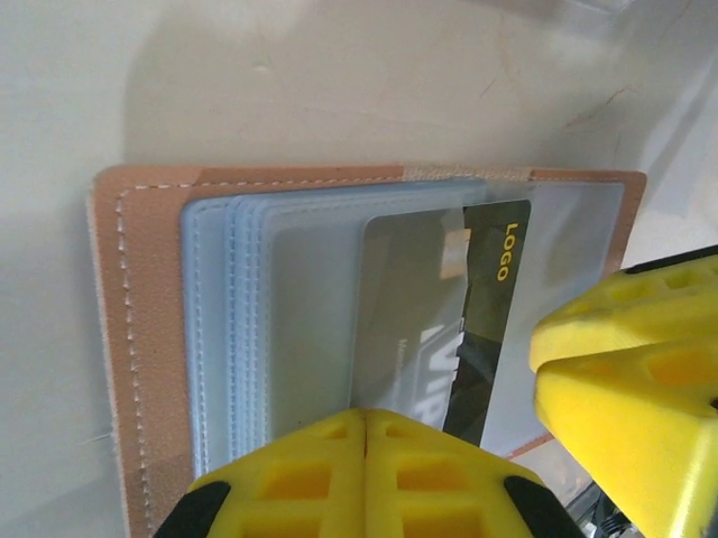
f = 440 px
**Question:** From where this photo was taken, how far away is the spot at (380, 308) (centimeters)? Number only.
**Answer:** 8.7

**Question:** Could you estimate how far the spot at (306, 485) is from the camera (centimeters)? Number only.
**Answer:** 7.2

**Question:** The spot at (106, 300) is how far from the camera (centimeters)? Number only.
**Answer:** 6.7

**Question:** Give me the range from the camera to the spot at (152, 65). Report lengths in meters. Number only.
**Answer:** 0.064

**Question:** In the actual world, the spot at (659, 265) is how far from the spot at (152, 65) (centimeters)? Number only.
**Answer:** 13.4

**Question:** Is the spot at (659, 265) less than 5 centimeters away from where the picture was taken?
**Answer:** No.

